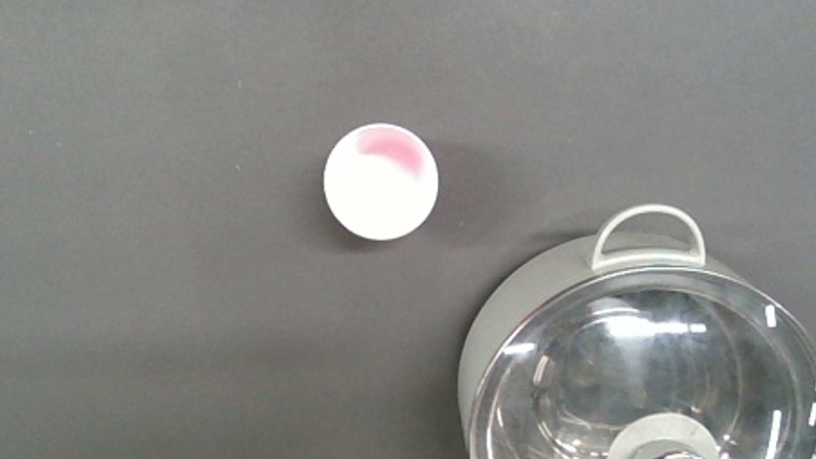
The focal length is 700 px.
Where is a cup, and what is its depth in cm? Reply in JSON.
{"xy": [380, 181], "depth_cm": 51.3}
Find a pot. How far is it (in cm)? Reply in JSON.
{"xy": [646, 432], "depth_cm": 42.2}
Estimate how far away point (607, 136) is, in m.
0.53
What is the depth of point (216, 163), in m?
0.55
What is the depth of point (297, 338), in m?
0.59
